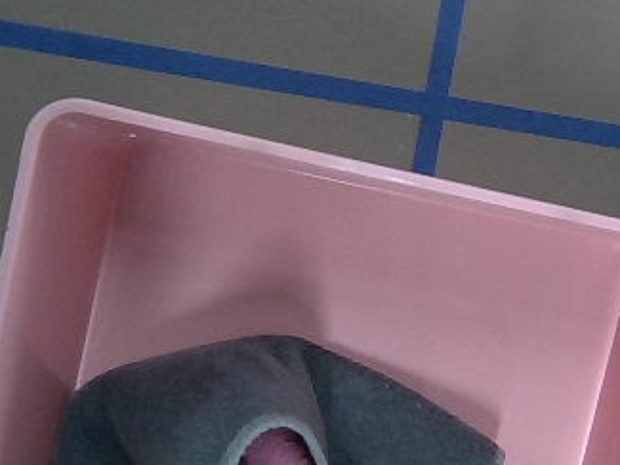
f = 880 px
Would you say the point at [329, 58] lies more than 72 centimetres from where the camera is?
no
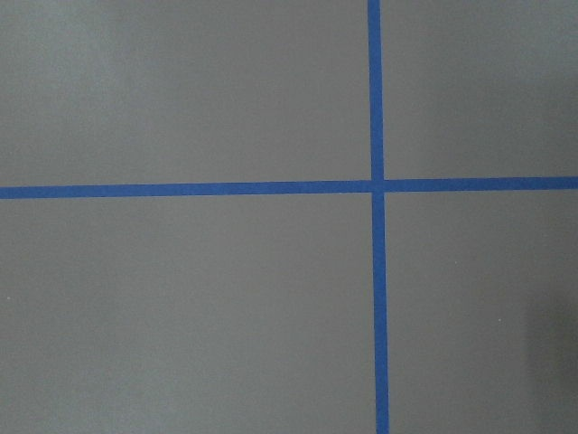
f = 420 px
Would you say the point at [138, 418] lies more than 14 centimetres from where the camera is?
yes
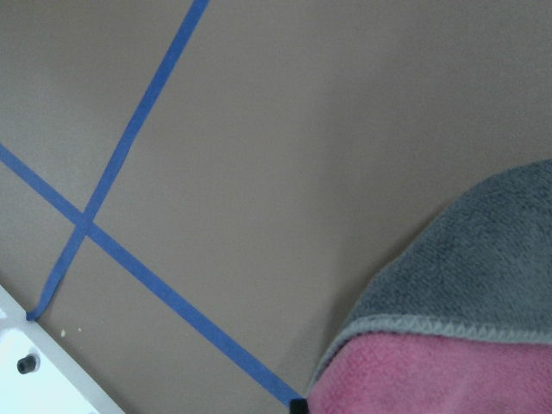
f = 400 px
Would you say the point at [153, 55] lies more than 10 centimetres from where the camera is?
yes
